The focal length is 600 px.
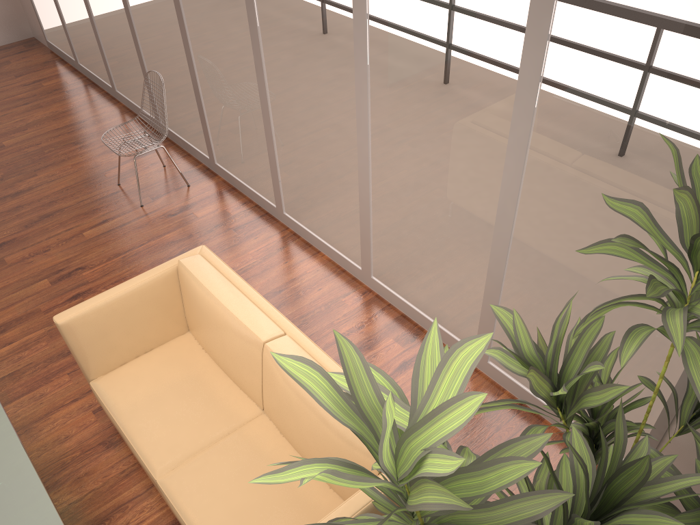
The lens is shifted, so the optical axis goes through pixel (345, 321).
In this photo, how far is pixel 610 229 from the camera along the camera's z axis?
2.41 m

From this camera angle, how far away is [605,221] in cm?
241

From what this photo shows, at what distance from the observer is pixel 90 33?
6153mm

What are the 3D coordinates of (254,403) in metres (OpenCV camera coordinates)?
(-0.46, 0.41, 3.02)

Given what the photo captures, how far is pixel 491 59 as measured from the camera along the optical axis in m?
2.47

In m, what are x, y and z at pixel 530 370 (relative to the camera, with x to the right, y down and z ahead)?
(0.53, 0.14, 1.74)

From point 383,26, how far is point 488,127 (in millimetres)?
731

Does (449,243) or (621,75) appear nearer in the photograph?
(621,75)

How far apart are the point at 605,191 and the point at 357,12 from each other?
150 centimetres

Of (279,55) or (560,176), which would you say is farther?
(279,55)

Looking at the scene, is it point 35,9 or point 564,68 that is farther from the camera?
point 35,9

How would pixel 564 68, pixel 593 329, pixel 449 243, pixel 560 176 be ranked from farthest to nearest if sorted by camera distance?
pixel 449 243 → pixel 560 176 → pixel 564 68 → pixel 593 329

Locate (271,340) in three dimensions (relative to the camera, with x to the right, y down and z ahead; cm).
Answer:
(-34, 9, 274)

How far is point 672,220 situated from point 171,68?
421cm

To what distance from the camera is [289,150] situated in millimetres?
4123

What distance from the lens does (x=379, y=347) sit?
3782 mm

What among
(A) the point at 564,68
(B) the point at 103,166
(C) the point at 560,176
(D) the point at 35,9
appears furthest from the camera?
(D) the point at 35,9

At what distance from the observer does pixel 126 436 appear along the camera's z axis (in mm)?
2898

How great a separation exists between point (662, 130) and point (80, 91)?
642 centimetres

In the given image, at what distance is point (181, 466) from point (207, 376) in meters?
0.53

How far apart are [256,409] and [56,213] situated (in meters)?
3.10

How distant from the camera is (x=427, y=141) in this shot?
2999 mm

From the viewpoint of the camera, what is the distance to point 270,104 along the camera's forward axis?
4029mm
